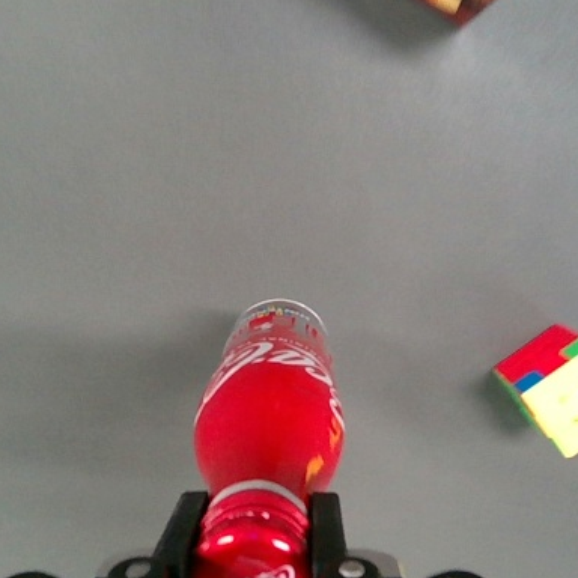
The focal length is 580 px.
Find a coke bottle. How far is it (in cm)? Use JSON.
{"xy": [270, 426], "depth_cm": 17.5}
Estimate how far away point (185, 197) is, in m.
0.385
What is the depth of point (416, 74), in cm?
37.0
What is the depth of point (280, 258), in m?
0.396
